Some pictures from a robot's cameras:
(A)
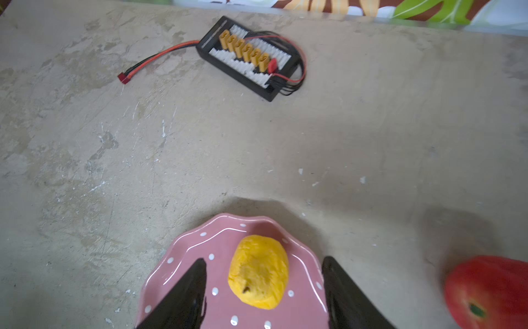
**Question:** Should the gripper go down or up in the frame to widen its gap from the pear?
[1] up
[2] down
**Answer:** [1]

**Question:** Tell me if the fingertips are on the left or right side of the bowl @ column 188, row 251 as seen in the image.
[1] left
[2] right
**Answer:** [2]

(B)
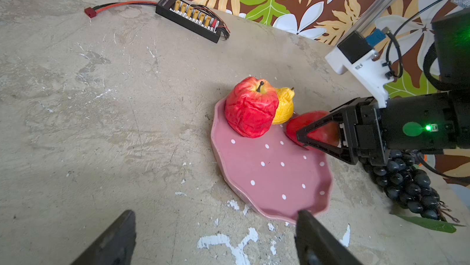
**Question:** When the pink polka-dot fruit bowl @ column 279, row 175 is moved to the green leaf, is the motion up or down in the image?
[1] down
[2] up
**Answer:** [1]

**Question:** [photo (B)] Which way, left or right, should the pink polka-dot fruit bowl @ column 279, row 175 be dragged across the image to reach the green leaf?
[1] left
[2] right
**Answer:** [2]

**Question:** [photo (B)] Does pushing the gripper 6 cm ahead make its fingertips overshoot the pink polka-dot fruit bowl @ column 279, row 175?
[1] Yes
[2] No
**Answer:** [2]

